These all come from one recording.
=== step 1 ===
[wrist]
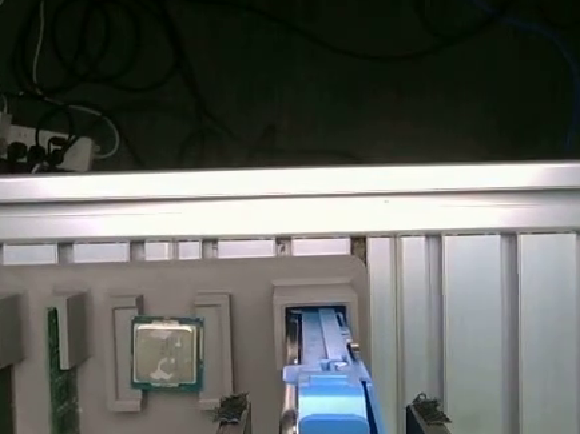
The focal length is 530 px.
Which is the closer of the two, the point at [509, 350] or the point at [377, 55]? the point at [509, 350]
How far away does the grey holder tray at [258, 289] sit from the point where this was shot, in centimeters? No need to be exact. roughly 28 cm
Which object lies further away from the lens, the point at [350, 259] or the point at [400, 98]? the point at [400, 98]
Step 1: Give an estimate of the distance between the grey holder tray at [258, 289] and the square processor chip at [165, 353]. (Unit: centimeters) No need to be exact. roughly 6 cm
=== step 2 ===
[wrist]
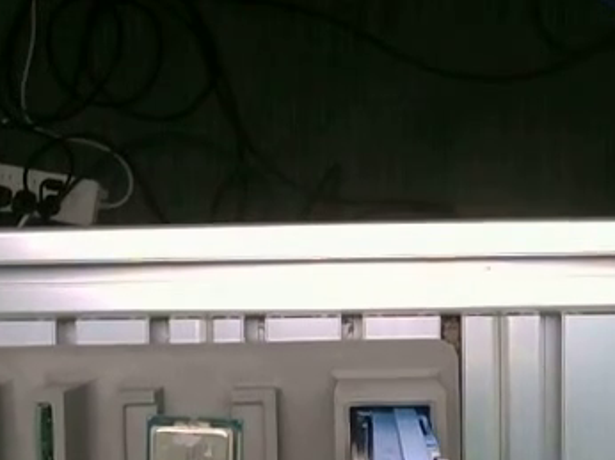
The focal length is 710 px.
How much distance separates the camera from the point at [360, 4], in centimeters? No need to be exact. roughly 112 cm
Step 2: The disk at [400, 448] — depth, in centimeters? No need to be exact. roughly 19 cm
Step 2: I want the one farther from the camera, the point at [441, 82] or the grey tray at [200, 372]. the point at [441, 82]
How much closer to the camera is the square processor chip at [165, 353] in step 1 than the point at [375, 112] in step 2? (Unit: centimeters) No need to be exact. 85 cm
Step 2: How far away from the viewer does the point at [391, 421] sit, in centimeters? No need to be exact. roughly 22 cm
